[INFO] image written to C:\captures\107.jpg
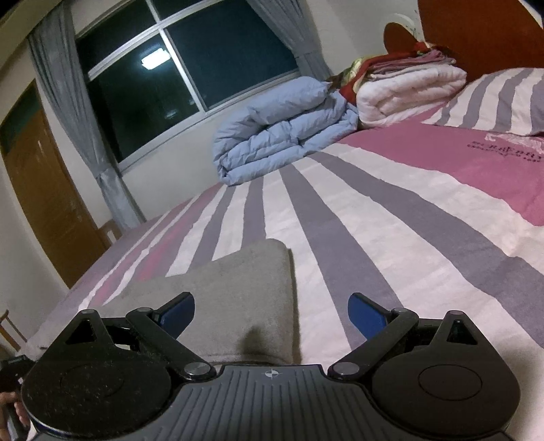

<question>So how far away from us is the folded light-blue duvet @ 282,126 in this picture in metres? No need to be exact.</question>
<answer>Roughly 0.82m.</answer>
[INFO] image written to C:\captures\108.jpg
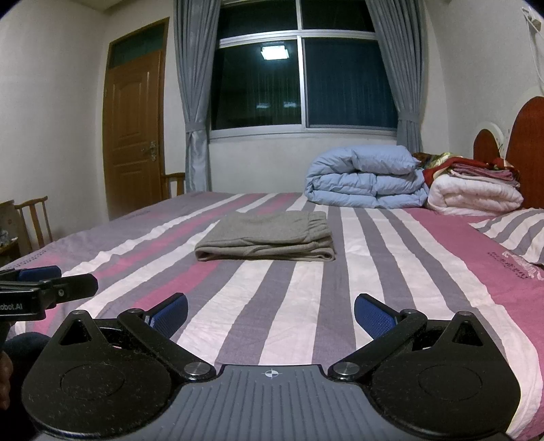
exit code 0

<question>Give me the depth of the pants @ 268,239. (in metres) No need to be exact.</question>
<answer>Roughly 0.52m.</answer>
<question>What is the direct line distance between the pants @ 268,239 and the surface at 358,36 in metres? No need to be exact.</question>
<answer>Roughly 2.11m.</answer>
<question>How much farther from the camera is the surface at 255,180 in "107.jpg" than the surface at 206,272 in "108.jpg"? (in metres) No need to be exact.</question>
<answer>0.36m.</answer>
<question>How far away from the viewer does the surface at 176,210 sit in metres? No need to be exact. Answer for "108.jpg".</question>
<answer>Roughly 1.11m.</answer>
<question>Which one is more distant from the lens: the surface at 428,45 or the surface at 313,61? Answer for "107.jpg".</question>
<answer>The surface at 313,61.</answer>
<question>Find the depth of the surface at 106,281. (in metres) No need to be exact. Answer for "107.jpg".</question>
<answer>Roughly 0.65m.</answer>
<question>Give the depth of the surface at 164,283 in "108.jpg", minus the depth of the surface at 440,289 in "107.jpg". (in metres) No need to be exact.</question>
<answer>0.26m.</answer>
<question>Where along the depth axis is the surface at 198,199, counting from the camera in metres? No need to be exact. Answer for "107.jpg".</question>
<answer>Roughly 1.13m.</answer>
